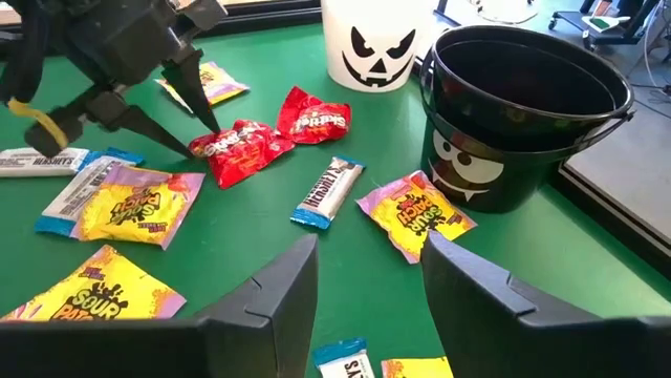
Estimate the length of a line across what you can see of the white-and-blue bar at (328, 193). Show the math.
Physical span ≈ 3.1 cm
Opposite edges: (313, 184), (342, 202)
Span in the image = √((342 − 313)² + (202 − 184)²) = 34 px
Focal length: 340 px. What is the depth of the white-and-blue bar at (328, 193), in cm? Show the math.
Depth = focal length × physical span ÷ span in the image = 340 × 3.1 ÷ 34 = 31.0 cm
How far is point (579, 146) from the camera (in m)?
0.239
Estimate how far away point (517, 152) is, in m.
0.241
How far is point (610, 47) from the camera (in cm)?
282.9
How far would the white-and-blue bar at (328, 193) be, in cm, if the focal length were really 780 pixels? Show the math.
Depth = focal length × physical span ÷ span in the image = 780 × 3.1 ÷ 34 = 71.1 cm
